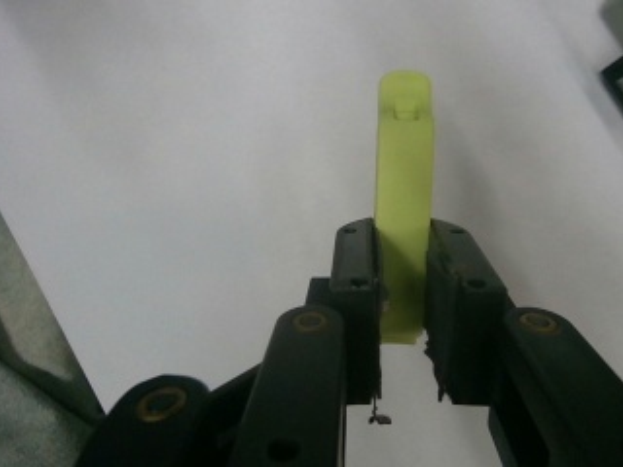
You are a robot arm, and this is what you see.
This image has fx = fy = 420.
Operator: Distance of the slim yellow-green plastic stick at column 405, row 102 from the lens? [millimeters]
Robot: 82 millimetres
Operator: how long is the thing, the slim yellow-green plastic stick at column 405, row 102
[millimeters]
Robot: 55 millimetres
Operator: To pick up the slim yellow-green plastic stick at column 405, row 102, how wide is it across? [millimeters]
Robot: 10 millimetres
